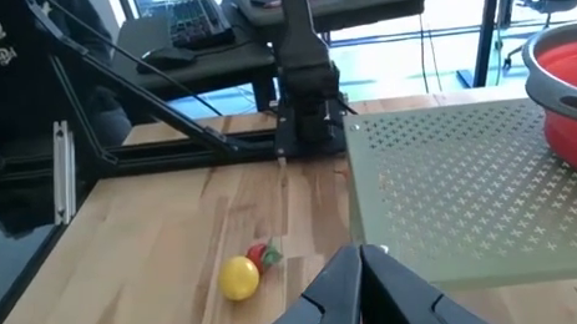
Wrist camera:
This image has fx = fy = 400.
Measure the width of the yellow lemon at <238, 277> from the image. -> 4.2 cm
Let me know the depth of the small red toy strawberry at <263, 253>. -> 45.7 cm
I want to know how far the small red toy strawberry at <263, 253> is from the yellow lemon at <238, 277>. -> 4.5 cm
